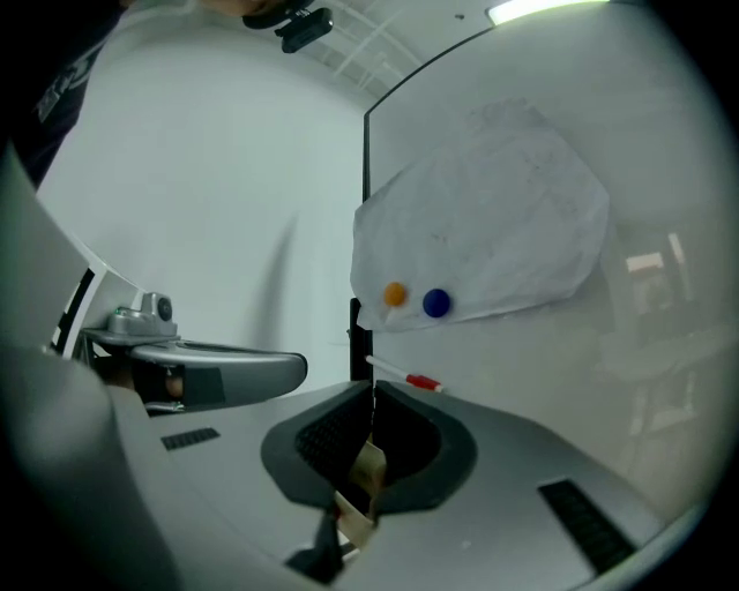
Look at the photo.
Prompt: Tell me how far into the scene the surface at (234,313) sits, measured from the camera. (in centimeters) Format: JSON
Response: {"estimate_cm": 39.6}

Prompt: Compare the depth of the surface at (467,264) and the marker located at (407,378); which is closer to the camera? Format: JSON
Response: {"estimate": "surface at (467,264)"}

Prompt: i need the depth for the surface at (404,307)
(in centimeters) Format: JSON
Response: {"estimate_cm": 20.1}

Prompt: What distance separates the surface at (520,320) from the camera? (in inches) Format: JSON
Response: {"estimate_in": 4.4}

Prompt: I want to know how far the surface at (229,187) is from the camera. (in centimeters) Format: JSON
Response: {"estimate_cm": 42.1}

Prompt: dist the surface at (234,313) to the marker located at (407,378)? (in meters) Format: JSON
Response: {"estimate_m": 0.458}

